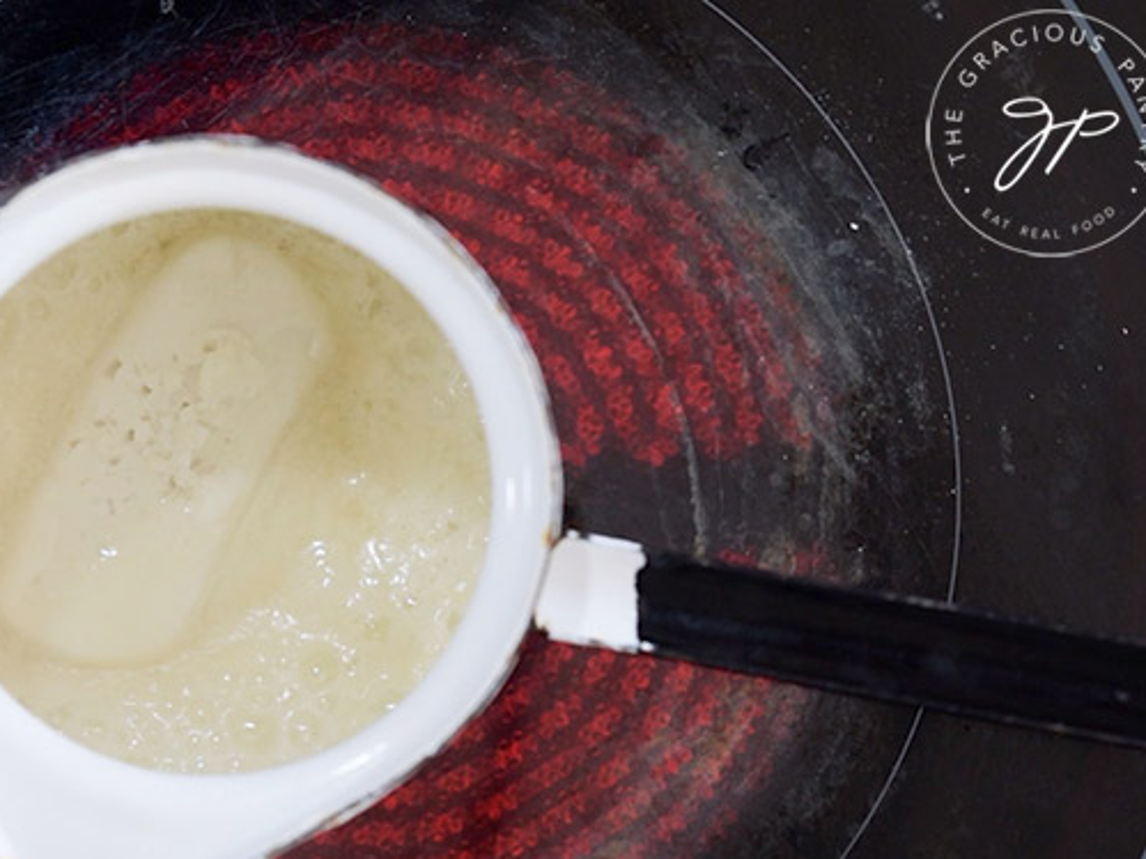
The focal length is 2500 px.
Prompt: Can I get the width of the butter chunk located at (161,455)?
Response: 1.3 in

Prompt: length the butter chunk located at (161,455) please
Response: 3.0 in

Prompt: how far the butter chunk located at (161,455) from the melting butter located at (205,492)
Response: 0.4 in

